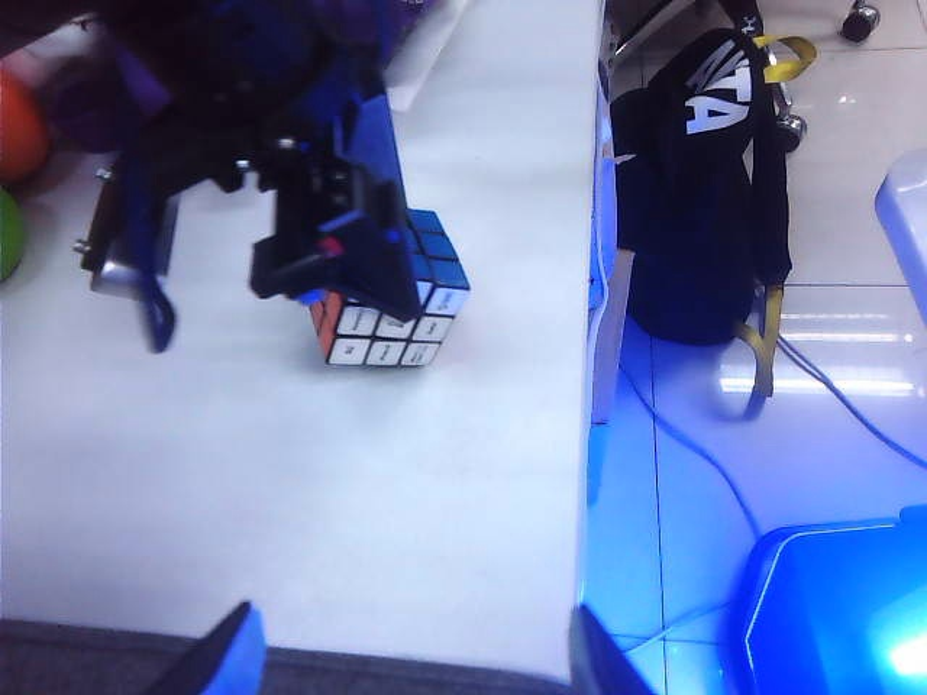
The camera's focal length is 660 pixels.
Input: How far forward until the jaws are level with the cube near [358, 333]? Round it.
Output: approx. 21 cm
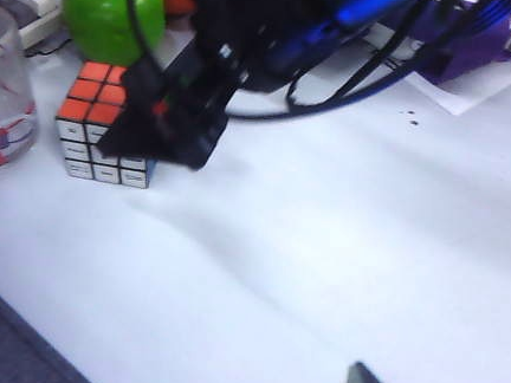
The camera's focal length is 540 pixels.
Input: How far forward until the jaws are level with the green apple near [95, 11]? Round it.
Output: approx. 34 cm
